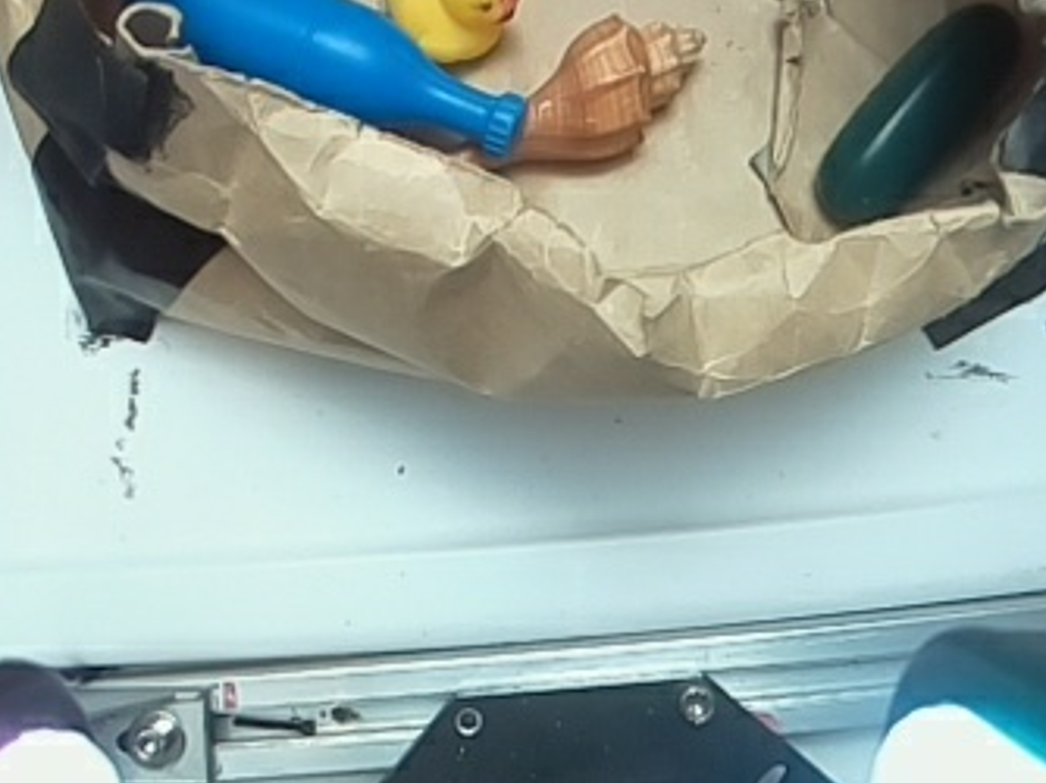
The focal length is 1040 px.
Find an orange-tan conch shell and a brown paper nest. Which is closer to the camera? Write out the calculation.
Orange-tan conch shell: at (612, 89), depth ≈ 27.8 cm
Brown paper nest: at (540, 267), depth ≈ 18.9 cm
Depths: 18.9 < 27.8
Answer: brown paper nest
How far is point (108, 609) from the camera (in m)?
0.290
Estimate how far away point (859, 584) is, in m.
0.283
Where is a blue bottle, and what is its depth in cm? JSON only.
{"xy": [308, 51], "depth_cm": 27.4}
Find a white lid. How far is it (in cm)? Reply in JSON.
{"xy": [540, 474], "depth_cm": 28.9}
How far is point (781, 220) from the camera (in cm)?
29.0
